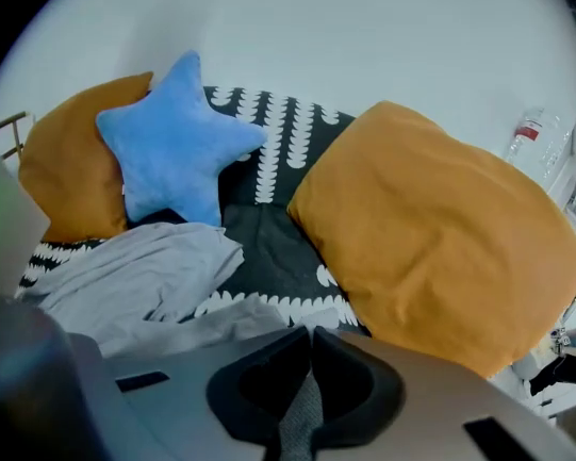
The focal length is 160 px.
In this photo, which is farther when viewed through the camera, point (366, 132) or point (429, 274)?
point (366, 132)

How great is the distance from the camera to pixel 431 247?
16.4 centimetres

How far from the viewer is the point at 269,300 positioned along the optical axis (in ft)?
0.839

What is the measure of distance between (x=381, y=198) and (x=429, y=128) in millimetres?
196

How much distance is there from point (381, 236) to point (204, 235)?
33.8cm

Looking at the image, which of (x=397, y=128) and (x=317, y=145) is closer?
(x=397, y=128)

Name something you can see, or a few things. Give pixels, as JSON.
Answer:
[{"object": "shorts", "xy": [136, 277]}]

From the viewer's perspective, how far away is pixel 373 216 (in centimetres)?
24.3

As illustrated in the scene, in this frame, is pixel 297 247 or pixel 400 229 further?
pixel 297 247

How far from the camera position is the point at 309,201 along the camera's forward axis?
384mm

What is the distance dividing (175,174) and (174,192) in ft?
0.124

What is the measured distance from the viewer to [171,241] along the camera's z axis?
0.300 m

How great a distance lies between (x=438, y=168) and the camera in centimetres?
17.9

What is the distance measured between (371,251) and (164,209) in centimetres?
42.6

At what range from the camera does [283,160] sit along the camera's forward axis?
1.364ft

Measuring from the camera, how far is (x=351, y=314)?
0.241 m

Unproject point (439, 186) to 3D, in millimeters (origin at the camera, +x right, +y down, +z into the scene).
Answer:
(216, -70, 172)

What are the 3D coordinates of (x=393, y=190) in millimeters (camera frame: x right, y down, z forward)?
(168, -69, 225)
